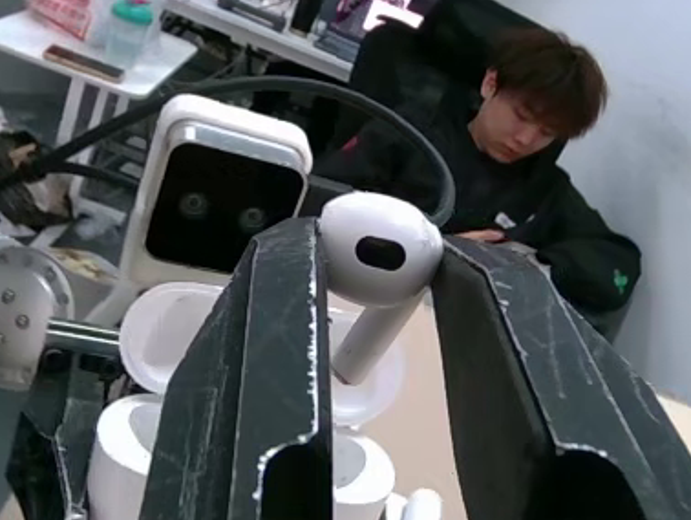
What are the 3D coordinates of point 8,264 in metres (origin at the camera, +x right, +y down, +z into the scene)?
(-0.134, 0.002, 0.284)

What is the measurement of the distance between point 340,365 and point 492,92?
1.201 meters

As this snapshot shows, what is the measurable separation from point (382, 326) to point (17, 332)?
8.02 inches

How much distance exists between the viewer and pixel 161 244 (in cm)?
21.5

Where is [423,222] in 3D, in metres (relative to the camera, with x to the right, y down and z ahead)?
(0.011, -0.005, 0.103)

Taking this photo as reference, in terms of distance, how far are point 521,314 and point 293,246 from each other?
2.8 cm

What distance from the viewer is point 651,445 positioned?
0.063 m

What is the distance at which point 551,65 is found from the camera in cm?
120.5

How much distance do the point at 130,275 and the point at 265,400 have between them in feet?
0.595

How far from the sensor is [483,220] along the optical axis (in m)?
1.344

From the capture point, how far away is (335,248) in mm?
100

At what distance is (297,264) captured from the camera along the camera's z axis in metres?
0.080

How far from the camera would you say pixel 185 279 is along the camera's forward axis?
8.86 inches

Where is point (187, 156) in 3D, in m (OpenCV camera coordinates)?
(-0.043, -0.028, 0.193)

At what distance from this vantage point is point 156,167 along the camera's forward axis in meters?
0.196

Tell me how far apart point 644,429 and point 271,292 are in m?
0.036

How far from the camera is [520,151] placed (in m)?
1.290
